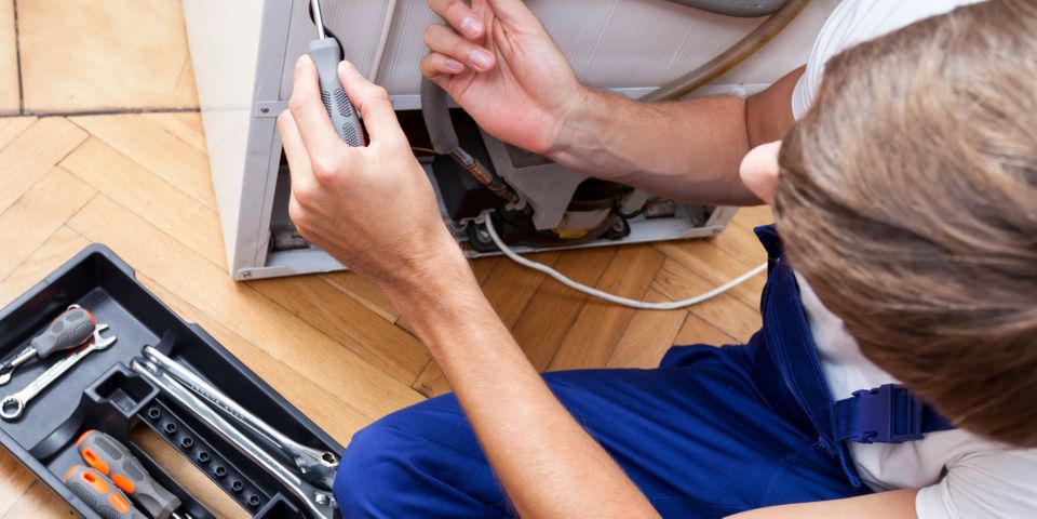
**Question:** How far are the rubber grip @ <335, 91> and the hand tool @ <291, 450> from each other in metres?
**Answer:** 0.42 m

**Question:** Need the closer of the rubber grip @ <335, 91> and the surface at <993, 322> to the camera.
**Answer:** the surface at <993, 322>

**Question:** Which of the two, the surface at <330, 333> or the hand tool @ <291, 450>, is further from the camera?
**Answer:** the surface at <330, 333>

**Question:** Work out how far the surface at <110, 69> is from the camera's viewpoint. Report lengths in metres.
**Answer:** 1.60 m

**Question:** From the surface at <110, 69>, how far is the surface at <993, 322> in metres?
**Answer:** 1.10 m

